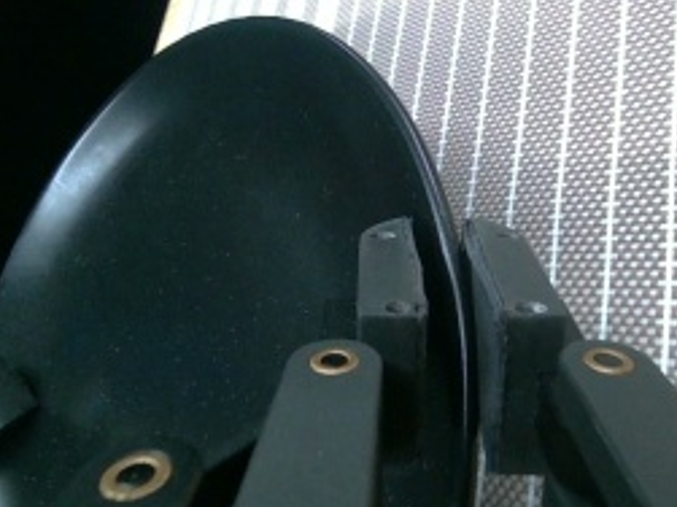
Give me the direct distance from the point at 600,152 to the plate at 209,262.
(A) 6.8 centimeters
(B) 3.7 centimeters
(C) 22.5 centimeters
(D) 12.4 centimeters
D
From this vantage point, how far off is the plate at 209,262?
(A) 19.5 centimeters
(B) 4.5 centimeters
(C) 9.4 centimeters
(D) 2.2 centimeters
A
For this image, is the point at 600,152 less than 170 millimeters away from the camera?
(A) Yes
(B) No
A
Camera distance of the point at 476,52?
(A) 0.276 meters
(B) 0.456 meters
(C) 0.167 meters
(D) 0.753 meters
C
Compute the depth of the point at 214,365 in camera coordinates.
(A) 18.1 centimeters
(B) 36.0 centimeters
A
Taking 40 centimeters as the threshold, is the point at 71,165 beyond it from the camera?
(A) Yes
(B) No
B
